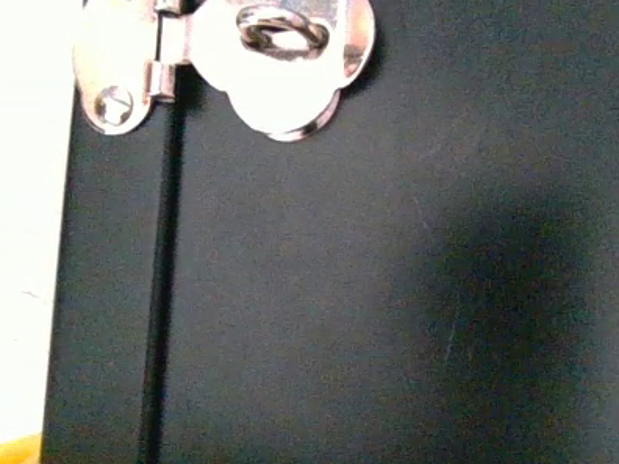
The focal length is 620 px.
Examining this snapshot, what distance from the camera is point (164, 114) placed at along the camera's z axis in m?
0.080

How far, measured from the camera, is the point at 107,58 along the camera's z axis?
80 mm

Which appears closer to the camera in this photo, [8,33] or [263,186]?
[263,186]

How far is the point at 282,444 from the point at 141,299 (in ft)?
0.081

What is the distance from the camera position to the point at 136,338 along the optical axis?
0.255ft

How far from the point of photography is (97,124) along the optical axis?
8.0 centimetres

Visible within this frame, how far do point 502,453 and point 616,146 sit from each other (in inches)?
1.43

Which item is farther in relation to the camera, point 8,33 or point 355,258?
point 8,33

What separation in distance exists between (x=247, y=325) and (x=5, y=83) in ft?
0.938

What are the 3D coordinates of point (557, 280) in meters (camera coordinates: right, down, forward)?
(0.027, 0.005, 0.066)

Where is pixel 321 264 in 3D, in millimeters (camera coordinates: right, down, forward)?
(2, 4, 75)

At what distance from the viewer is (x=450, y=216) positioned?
0.070 m

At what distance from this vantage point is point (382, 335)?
0.234 feet

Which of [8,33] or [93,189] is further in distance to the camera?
[8,33]

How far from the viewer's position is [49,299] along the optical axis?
0.293m

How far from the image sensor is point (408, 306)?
0.071 m

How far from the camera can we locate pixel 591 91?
0.067 m

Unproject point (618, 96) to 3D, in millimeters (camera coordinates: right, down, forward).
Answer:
(35, -15, 66)

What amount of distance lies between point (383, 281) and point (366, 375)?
11 mm

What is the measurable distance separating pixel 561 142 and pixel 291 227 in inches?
1.31
